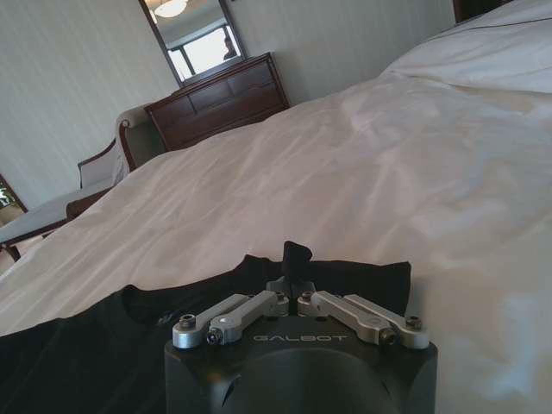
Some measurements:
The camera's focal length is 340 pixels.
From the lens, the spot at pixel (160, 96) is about 3.264 meters away.
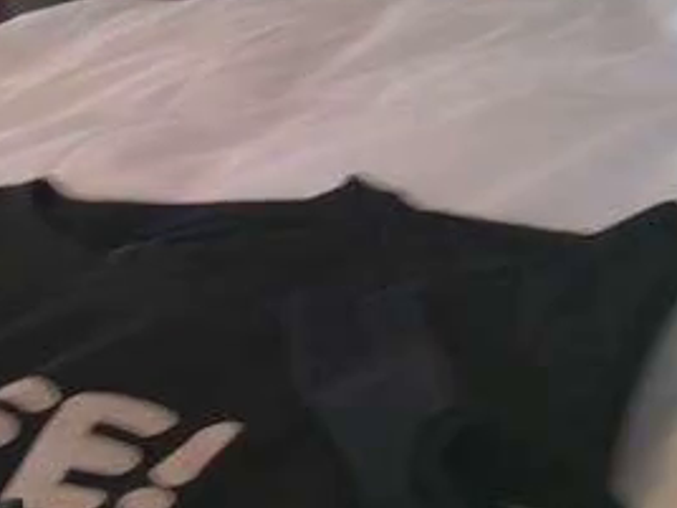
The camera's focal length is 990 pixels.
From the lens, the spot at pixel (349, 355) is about 0.332 meters away.
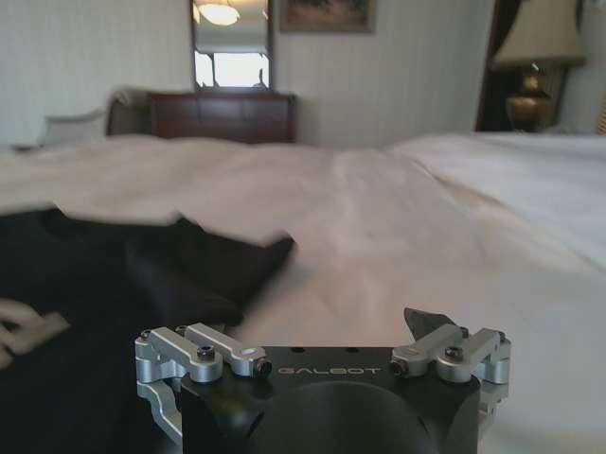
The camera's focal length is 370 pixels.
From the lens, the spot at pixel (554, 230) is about 0.447 meters away.
